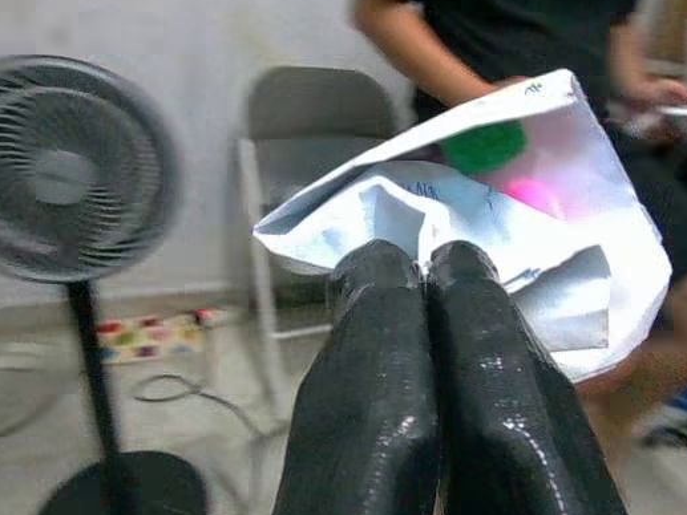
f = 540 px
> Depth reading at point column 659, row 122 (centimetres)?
84.3 cm
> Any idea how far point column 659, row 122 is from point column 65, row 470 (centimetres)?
120.4 cm
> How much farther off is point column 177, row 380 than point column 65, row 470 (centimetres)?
23.6 cm
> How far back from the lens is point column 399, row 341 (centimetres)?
6.3 cm
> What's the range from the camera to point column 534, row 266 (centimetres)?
11.5 cm
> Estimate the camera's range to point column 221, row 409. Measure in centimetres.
117.4 cm
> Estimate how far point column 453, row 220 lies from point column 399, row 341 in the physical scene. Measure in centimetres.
6.2 cm
